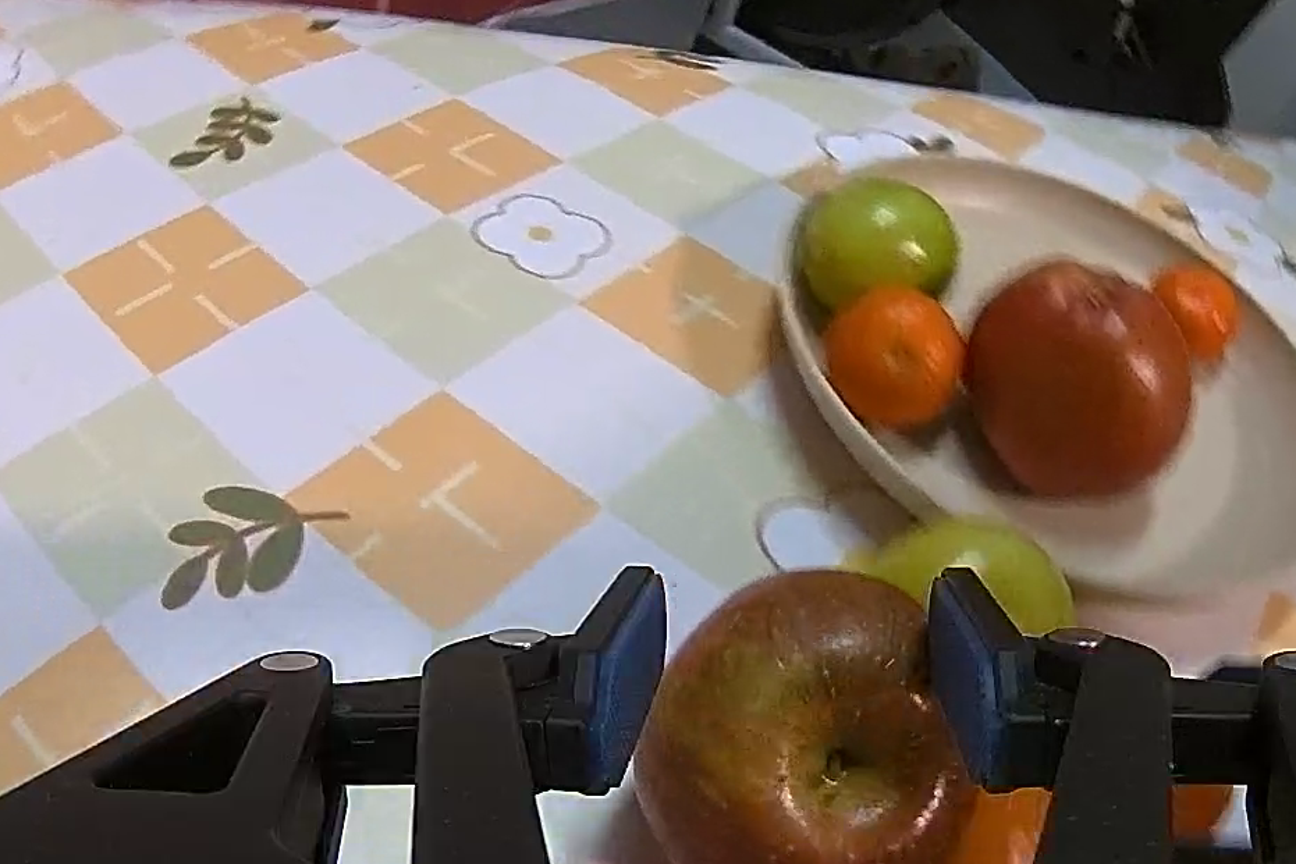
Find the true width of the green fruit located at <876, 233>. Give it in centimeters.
4.8 centimeters
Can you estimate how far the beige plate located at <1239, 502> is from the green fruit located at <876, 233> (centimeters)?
14.6 centimeters
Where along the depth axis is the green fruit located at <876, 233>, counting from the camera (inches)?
11.7 inches
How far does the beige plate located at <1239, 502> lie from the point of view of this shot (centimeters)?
31.1 centimeters
